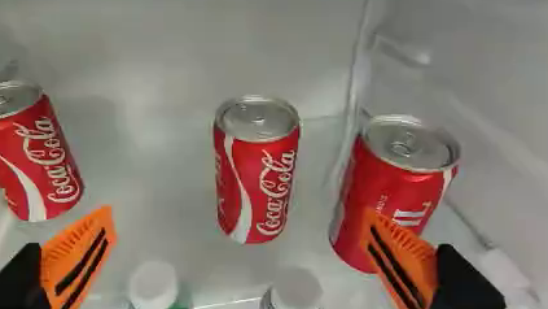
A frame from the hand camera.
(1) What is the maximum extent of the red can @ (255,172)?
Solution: 4.6 in
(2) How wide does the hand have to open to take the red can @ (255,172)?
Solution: 2.2 in
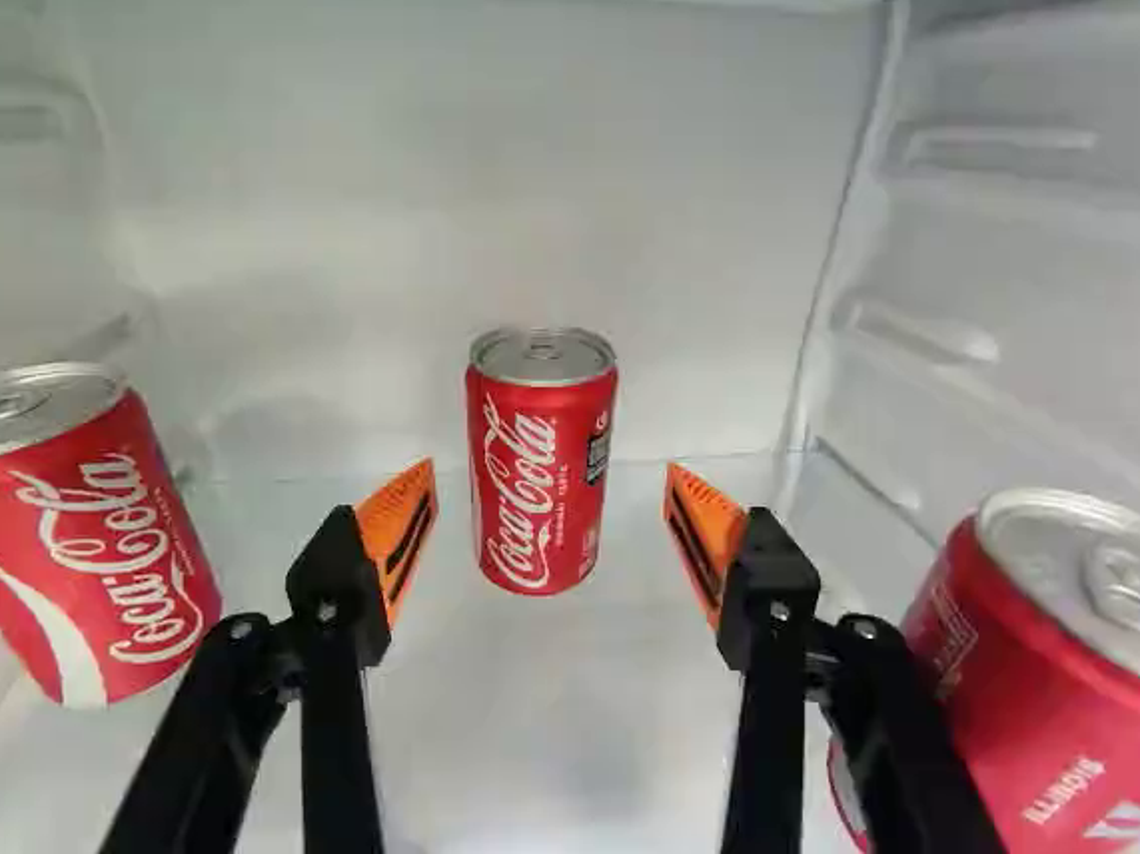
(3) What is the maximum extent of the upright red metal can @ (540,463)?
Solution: 4.3 in
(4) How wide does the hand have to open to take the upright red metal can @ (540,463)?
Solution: 2.1 in
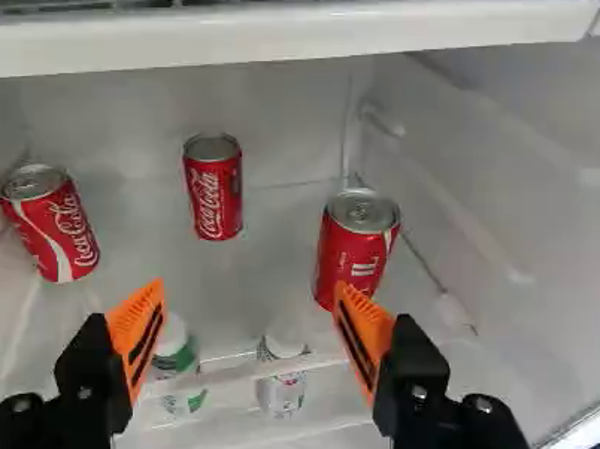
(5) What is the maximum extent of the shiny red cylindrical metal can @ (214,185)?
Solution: 4.3 in
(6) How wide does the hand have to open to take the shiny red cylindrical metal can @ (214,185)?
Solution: 2.1 in
